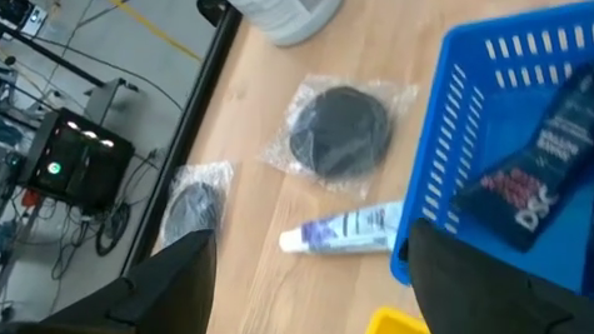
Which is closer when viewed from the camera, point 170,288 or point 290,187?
point 170,288

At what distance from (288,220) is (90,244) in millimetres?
2363

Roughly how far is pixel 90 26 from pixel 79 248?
9.078 feet

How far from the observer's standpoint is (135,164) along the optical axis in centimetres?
236.2

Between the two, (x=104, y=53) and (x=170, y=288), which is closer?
(x=170, y=288)

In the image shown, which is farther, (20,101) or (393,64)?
(20,101)

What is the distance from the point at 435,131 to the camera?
0.745ft

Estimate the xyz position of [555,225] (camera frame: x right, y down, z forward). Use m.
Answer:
(0.135, 0.031, 0.219)

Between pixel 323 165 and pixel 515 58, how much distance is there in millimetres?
149

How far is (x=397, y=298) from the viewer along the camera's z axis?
255 millimetres

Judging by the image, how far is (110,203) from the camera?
7.639 feet

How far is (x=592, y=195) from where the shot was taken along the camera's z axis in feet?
0.706

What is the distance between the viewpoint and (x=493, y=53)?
243 mm

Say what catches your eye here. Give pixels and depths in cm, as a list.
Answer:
- loose tube (350, 229): 27.6 cm

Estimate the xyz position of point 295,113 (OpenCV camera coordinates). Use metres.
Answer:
(-0.002, -0.051, 0.382)

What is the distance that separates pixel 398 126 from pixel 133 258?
0.302 m

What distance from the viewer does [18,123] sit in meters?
2.341

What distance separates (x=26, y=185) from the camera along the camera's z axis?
6.665 ft
